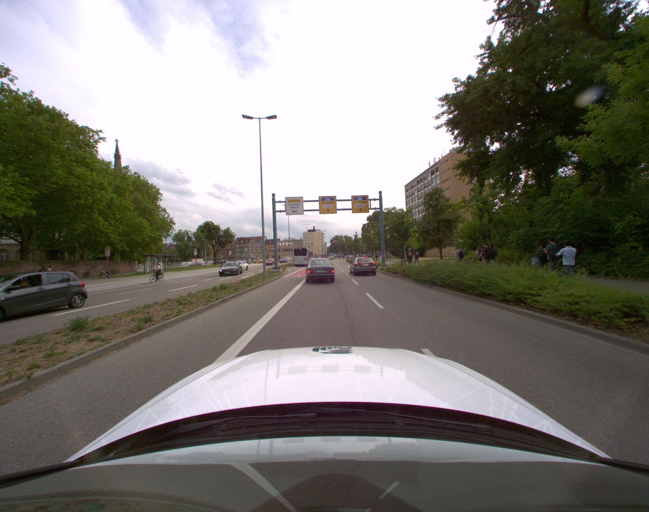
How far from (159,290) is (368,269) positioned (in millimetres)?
13510

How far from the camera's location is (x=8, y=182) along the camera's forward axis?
46.1 feet

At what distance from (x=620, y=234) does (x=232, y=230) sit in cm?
6388

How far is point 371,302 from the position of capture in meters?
7.71

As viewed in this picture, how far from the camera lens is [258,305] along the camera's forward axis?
7.62m

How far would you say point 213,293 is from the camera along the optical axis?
31.6 feet

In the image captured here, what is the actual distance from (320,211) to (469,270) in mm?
17163

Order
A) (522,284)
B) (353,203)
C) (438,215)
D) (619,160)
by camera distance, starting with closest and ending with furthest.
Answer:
1. (619,160)
2. (522,284)
3. (353,203)
4. (438,215)

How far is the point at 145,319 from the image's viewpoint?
18.3ft

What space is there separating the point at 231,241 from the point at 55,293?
55.1 meters

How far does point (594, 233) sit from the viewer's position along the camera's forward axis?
10.3 m

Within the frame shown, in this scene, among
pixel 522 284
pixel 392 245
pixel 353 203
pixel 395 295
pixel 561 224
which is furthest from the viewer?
pixel 392 245

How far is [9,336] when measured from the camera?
17.5 ft

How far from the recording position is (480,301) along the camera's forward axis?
728 centimetres

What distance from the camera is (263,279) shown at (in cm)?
1603

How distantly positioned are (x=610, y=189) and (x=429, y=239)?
2481 cm

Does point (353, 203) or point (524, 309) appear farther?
point (353, 203)

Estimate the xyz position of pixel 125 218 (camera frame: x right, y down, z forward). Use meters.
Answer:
(-24.71, -4.32, 29.50)

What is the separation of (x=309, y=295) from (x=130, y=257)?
55.1 metres

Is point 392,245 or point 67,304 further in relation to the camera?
point 392,245

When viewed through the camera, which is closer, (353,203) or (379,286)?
(379,286)

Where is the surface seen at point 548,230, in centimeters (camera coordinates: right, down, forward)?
(1023, -113, 1132)

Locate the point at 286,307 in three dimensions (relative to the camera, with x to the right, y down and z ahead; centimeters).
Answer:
(-127, 156, 723)
